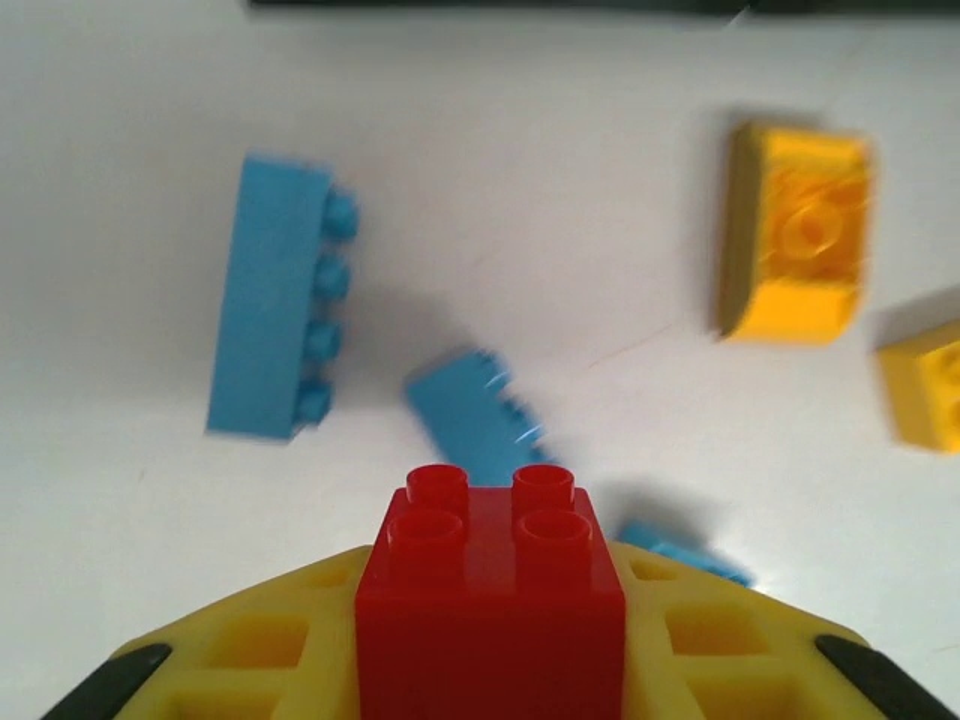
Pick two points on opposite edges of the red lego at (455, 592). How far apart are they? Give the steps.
True size ~ 2.9 cm
Edge pixels: (357, 592), (621, 592)
Size in pixels = 621 - 357 = 264 px
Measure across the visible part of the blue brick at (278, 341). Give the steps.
True size ~ 6.3 cm
Edge pixels: (265, 437), (303, 164)
Size in pixels = sqrt((303 - 265)**2 + (437 - 164)**2) = 276 px
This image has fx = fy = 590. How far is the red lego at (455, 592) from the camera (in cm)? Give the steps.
Depth = focal length * true size / size in pixels = 590 * 2.9 / 264 = 6.5 cm
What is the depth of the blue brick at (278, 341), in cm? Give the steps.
Depth = focal length * true size / size in pixels = 590 * 6.3 / 276 = 13.5 cm
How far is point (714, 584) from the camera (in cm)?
7.4
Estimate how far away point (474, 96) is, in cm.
16.6
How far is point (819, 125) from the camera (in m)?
0.179
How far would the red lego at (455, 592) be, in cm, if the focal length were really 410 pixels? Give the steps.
Depth = focal length * true size / size in pixels = 410 * 2.9 / 264 = 4.5 cm
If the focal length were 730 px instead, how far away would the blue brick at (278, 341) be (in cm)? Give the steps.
Depth = focal length * true size / size in pixels = 730 * 6.3 / 276 = 16.7 cm
